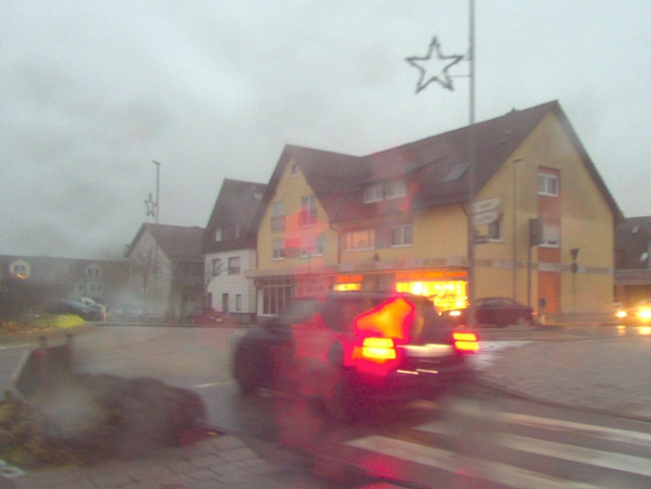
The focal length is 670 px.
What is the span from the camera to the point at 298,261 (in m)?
47.4

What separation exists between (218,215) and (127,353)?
46603mm

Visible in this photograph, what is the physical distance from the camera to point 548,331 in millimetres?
26988

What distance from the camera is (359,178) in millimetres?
47305

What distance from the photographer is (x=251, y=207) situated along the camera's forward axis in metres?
59.8

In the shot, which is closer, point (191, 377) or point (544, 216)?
point (191, 377)

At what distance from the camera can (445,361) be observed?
6783mm

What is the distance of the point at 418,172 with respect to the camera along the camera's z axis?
127 feet

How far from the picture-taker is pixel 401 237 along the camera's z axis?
38.1 m

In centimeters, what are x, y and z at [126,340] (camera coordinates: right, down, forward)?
(-531, 251, 1814)

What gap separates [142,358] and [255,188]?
4789cm

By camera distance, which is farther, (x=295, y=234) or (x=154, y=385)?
(x=295, y=234)

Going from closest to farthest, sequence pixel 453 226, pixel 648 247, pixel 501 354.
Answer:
pixel 501 354, pixel 453 226, pixel 648 247

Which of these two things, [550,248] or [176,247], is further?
[176,247]

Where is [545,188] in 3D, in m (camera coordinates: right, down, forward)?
(12.32, -3.07, 36.92)

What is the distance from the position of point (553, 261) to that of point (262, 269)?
23363mm

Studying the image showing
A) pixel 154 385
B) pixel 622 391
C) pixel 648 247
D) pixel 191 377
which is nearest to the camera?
pixel 622 391

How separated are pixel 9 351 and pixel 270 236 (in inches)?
1430

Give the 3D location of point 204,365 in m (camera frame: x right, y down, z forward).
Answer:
(-2.31, 2.27, 12.91)

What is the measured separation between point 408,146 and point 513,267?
49.9 ft

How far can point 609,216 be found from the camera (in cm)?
3965

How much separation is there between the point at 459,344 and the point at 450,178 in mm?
30424

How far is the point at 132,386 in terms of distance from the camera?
10234 mm
